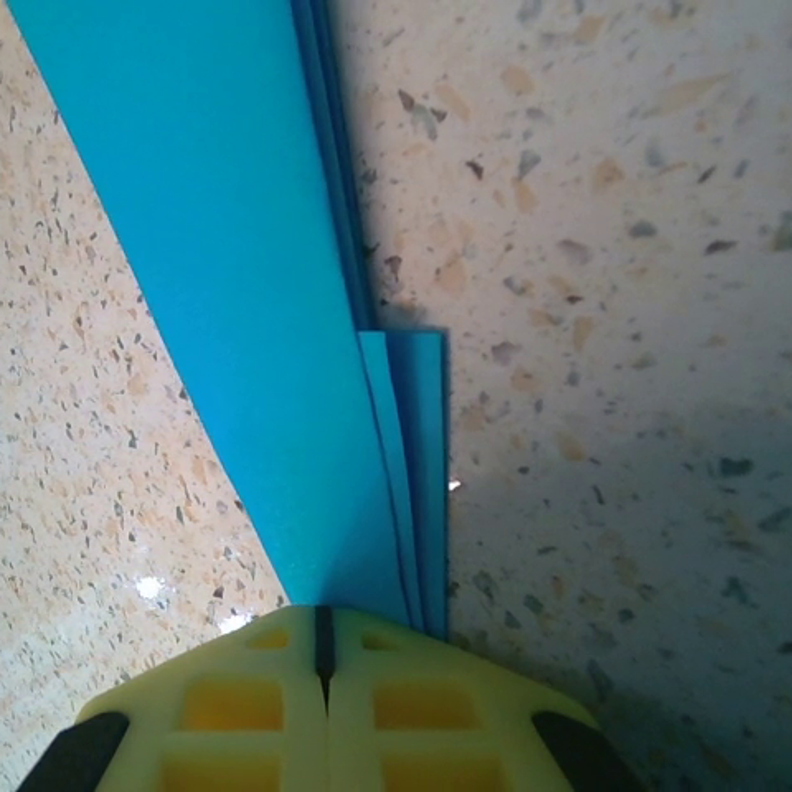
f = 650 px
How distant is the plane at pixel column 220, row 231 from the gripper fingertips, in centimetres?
6.0
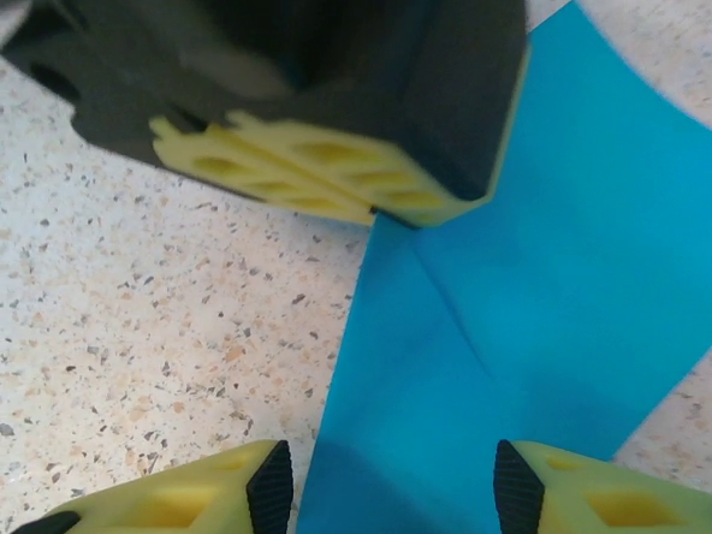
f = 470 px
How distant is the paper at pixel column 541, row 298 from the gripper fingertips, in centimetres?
7.5
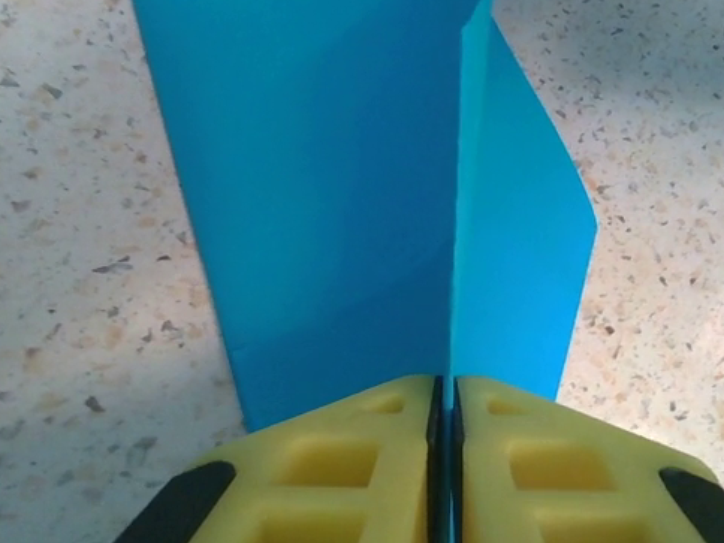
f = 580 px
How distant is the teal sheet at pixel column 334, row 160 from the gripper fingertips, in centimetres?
6.5
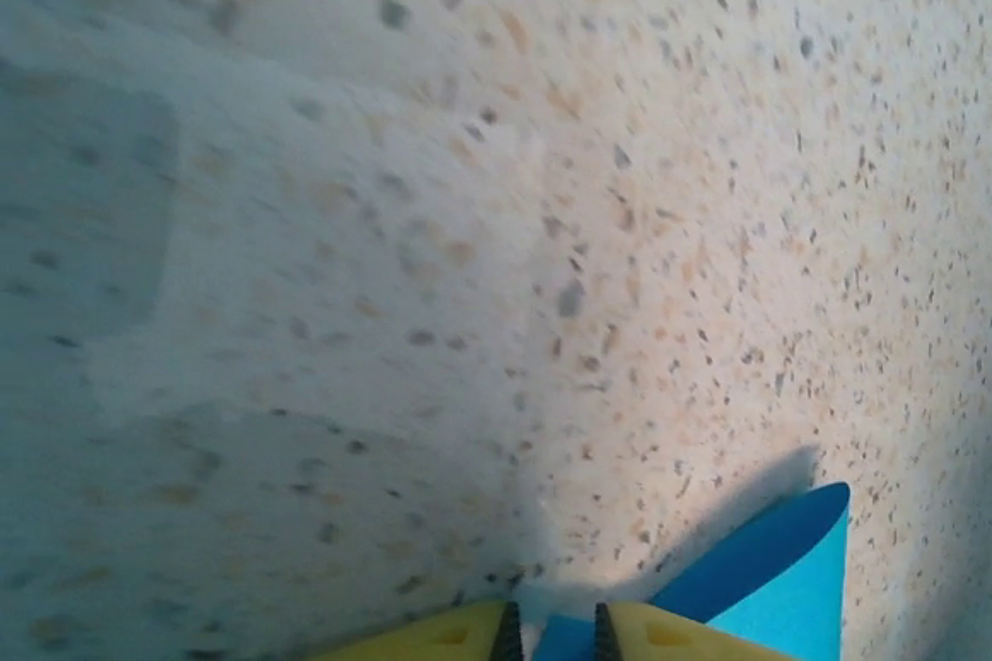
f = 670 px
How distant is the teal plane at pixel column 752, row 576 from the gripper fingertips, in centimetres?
4.4
